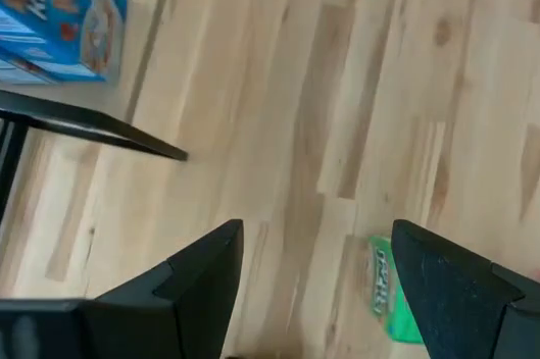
The gap from the gripper tips to the box at pixel (9, 13) is around 310 millimetres.
